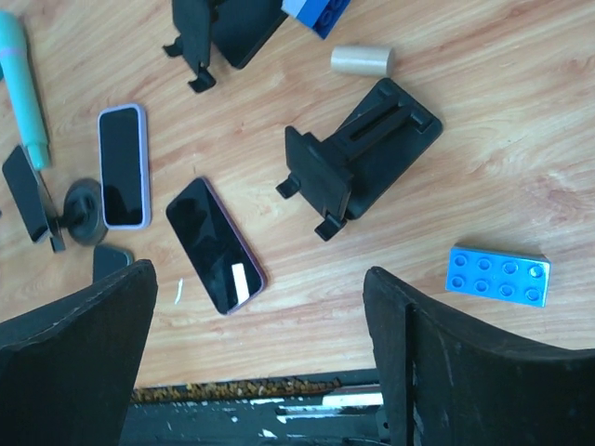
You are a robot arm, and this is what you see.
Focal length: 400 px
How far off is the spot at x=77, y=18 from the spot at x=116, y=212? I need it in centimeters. About 27.7cm, straight-line.
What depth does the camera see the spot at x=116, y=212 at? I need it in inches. Looks like 19.4in.
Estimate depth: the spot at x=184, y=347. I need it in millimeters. I'd say 471mm.
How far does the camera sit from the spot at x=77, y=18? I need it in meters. Close to 0.520m.
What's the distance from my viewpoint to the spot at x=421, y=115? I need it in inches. 12.6in or so.
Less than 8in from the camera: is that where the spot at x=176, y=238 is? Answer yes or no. No.
